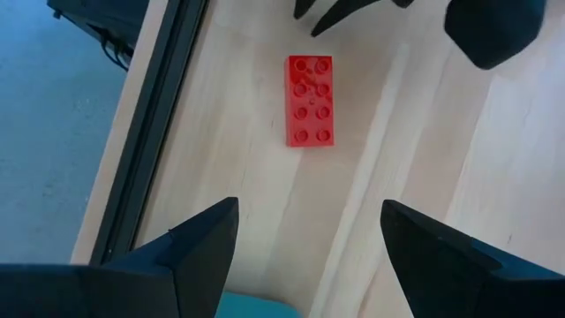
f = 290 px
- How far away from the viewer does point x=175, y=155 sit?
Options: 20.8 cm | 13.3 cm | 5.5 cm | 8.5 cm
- 20.8 cm
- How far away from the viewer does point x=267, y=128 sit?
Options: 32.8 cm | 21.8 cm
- 21.8 cm
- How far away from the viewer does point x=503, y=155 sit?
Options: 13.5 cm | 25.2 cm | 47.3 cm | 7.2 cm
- 25.2 cm
